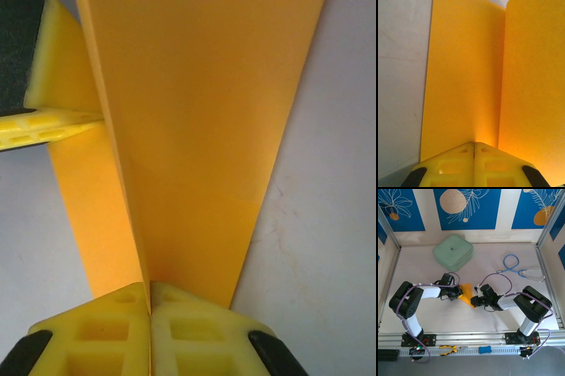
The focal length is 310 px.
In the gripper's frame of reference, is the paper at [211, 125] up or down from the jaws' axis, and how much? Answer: 49 millimeters up
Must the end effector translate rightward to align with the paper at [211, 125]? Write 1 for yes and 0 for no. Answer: 1
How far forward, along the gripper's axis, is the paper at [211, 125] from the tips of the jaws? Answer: 15 millimeters
